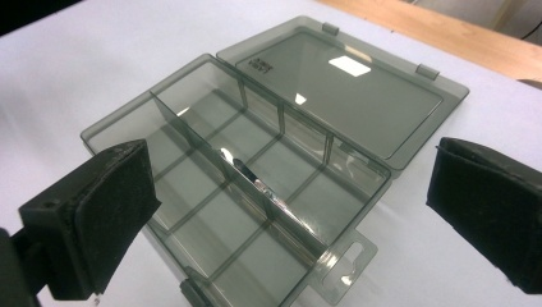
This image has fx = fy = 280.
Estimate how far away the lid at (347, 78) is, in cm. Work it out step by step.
Physical size ≈ 19.9 cm
Endpoints: (266, 30), (434, 131)
Size in pixels = √((434 − 266)² + (131 − 30)²) = 196 px
Distance = focal length × physical size ÷ size in pixels = 280 × 19.9 ÷ 196 = 28.4 cm
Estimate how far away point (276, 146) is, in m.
0.241
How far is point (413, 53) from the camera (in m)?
0.295
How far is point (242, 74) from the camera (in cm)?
24.1
